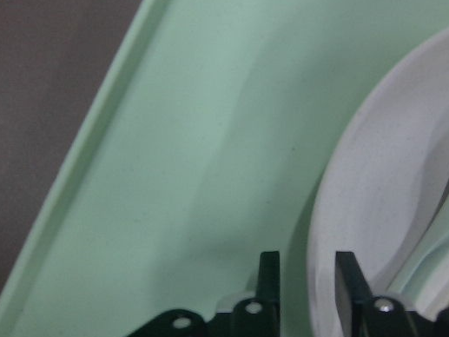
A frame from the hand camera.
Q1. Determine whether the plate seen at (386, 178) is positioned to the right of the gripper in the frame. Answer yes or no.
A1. Yes.

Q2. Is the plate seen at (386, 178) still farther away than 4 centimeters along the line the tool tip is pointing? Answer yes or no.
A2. No.

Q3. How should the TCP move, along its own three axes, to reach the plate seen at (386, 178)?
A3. Right by 3.2 centimeters / up by 3.8 centimeters / forward by 1.6 centimeters.

